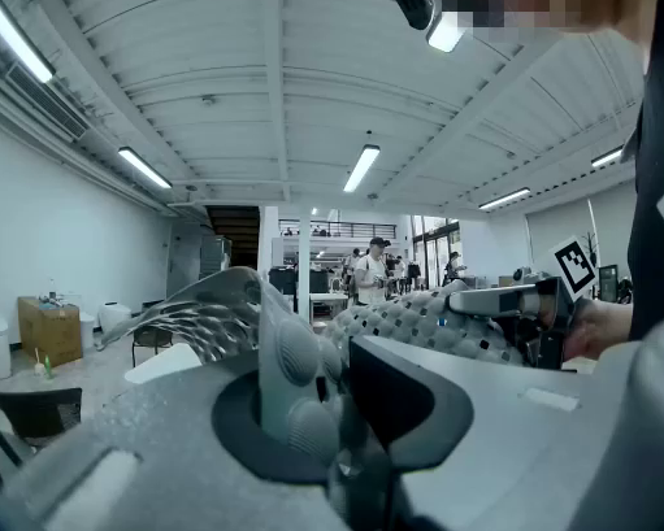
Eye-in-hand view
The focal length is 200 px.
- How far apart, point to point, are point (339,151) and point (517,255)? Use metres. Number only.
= 4.45
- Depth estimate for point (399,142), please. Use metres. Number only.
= 2.18
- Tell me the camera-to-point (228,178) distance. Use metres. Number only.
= 2.92
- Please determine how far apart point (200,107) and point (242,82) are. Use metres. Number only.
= 0.59
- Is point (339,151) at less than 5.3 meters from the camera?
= yes
